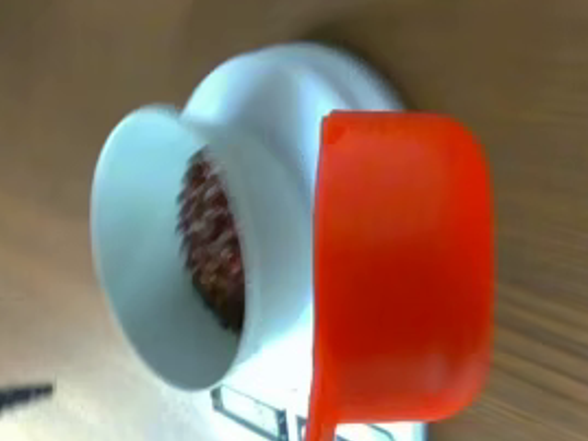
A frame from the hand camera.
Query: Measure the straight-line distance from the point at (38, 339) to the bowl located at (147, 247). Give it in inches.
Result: About 13.6 in.
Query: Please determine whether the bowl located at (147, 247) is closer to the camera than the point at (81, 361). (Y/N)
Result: Y
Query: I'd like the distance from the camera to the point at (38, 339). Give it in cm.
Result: I'd say 64.8 cm.
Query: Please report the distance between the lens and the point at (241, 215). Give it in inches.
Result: Maybe 10.2 in.
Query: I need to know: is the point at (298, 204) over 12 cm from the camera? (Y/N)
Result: Y
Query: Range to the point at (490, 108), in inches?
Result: 10.8 in.
